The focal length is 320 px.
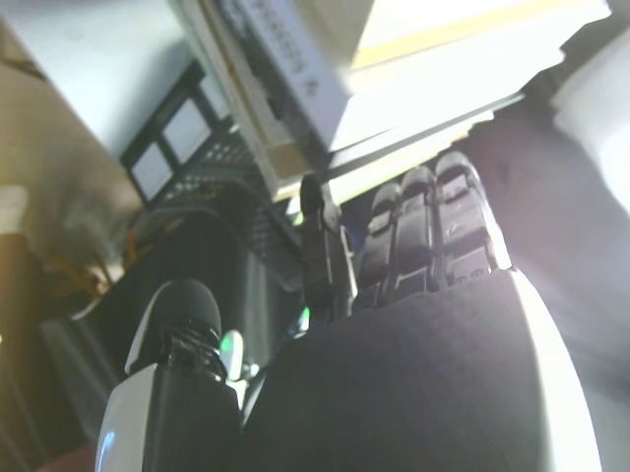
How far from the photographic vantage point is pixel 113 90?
380 mm

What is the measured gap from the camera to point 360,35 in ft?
0.342

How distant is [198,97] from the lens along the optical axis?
0.437 meters

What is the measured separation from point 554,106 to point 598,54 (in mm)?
121

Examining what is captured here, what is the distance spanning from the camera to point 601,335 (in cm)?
77.5

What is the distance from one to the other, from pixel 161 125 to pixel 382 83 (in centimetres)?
45.3

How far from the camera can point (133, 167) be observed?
0.492 m

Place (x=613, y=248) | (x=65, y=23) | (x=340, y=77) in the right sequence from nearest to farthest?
1. (x=340, y=77)
2. (x=65, y=23)
3. (x=613, y=248)

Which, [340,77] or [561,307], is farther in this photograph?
[561,307]

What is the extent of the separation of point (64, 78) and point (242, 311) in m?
0.533

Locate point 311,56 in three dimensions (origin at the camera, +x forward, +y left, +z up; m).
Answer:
(0.125, 0.010, 0.075)

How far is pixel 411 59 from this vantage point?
12.3cm

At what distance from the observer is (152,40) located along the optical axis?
356 millimetres

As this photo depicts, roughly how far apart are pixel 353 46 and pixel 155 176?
1.566 feet

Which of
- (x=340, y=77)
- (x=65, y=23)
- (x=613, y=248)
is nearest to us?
(x=340, y=77)

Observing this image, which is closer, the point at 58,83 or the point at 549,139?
the point at 58,83

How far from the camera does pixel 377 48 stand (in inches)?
4.43

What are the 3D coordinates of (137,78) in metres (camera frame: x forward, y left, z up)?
(0.386, 0.240, 0.208)

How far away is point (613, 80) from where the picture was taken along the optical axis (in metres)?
0.572

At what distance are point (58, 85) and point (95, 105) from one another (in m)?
0.056

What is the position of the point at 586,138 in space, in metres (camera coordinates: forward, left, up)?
(0.658, -0.512, 0.233)

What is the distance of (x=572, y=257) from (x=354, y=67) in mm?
899
